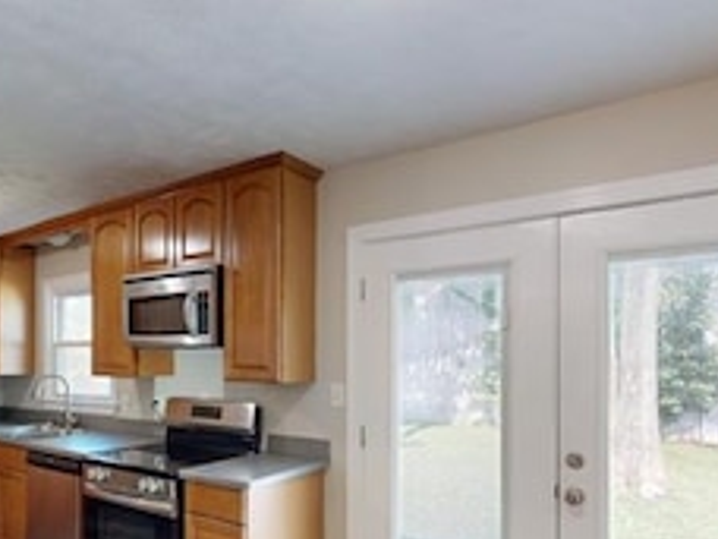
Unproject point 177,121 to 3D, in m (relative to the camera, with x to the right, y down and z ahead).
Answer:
(-0.74, -0.55, 2.50)

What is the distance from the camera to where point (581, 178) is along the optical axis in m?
2.49

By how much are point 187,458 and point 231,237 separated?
45.9 inches

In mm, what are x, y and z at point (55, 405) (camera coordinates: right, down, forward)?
(-2376, 1075, 4491)

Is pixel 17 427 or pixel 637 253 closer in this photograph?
pixel 637 253

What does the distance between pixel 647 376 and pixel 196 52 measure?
1854mm

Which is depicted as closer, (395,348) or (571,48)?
(571,48)

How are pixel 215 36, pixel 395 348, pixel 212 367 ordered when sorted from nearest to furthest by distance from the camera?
pixel 215 36 < pixel 395 348 < pixel 212 367

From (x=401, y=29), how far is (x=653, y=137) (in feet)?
3.39

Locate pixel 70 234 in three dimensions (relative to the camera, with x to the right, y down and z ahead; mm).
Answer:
(-2068, -201, 4299)

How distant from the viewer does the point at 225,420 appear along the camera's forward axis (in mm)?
3267

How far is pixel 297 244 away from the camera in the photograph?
3.04 meters

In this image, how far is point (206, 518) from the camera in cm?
261

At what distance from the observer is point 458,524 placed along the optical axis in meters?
2.61

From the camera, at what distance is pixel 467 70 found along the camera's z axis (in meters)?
2.19

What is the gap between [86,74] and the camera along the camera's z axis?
208 cm

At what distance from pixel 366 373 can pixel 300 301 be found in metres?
0.48

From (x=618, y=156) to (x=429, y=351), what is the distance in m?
1.04

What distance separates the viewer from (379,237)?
9.61 ft

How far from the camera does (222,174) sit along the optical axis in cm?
316

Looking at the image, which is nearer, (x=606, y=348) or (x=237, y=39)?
(x=237, y=39)

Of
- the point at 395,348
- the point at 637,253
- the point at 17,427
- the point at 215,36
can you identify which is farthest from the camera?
the point at 17,427

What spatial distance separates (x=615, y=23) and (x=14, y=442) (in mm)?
3773
